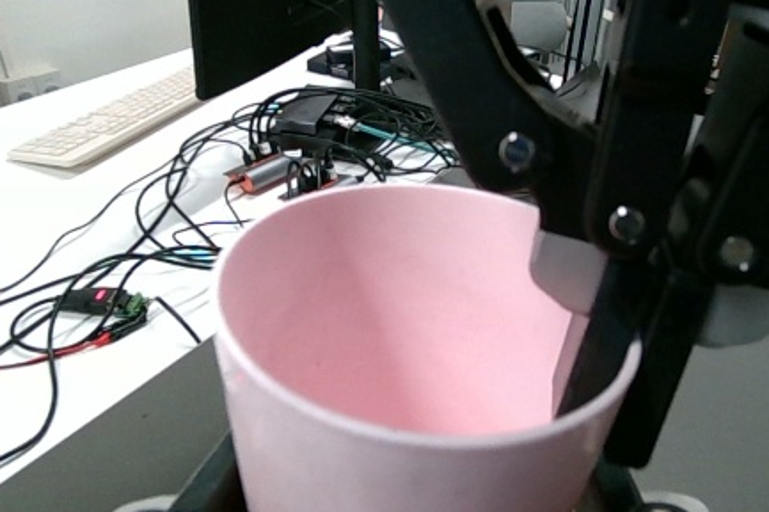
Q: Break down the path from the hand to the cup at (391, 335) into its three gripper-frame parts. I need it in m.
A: left: 0.006 m / up: 0.037 m / back: 0.008 m
